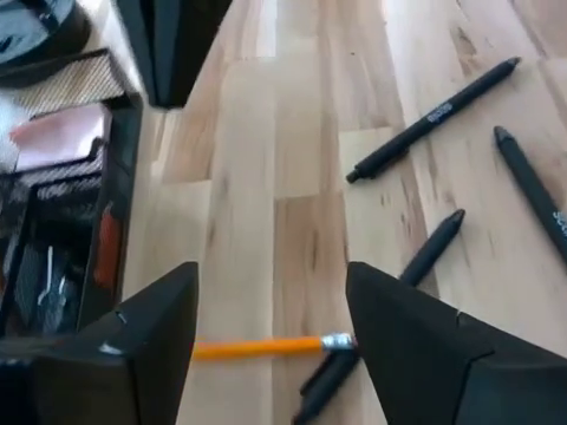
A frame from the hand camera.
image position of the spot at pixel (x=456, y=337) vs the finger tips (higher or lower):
lower
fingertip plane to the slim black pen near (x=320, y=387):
4.8 centimetres
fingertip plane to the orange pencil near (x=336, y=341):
6.6 centimetres
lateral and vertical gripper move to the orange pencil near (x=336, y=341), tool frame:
right 3.6 centimetres, down 7.3 centimetres
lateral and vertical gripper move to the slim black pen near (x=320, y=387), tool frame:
right 2.6 centimetres, down 8.5 centimetres
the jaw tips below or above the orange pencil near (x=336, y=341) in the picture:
above
